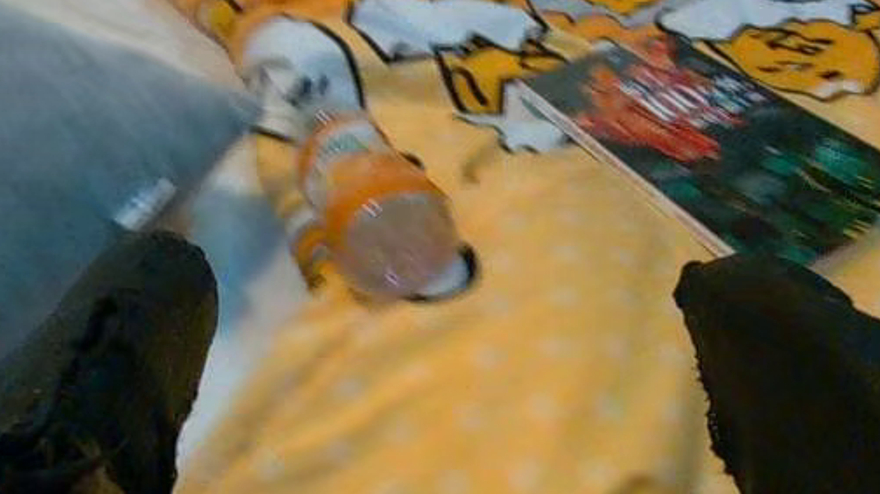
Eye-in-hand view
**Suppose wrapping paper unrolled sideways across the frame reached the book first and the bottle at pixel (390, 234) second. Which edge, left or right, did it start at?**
right

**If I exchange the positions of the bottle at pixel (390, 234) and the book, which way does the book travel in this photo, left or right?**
left

